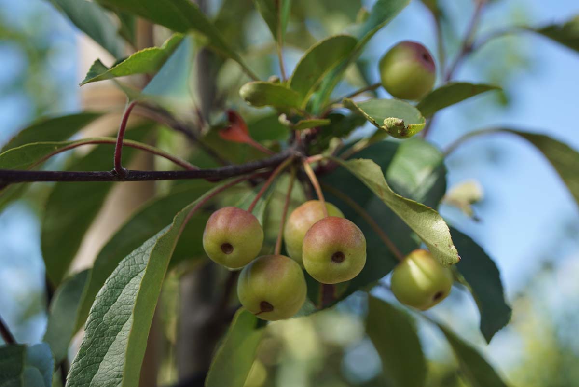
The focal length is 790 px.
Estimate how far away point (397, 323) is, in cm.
35.1
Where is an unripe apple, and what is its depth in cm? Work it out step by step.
Location: (272, 287)
Opposite edges: (237, 286), (307, 288)
Apparent span = √((307 - 237)² + (288 - 286)²) = 70 px
True span ≈ 2.0 cm
Depth = focal length × true span / apparent span = 790 × 2.0 / 70 = 22.6 cm
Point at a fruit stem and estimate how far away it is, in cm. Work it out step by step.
Location: (284, 213)
Opposite edges: (277, 255), (293, 168)
Apparent span = √((293 - 277)² + (255 - 168)²) = 88 px
True span ≈ 2.8 cm
Depth = focal length × true span / apparent span = 790 × 2.8 / 88 = 25.1 cm
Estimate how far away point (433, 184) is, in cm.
26.5
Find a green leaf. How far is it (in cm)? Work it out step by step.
Location: (406, 181)
Opposite edges: (340, 298), (417, 137)
Apparent span = √((417 - 340)² + (298 - 137)²) = 178 px
True span ≈ 6.1 cm
Depth = focal length × true span / apparent span = 790 × 6.1 / 178 = 27.1 cm
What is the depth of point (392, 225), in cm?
26.8
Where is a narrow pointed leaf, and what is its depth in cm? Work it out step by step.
Location: (77, 208)
Opposite edges: (46, 274), (147, 123)
Apparent span = √((147 - 46)² + (274 - 123)²) = 182 px
True span ≈ 7.5 cm
Depth = focal length × true span / apparent span = 790 × 7.5 / 182 = 32.6 cm
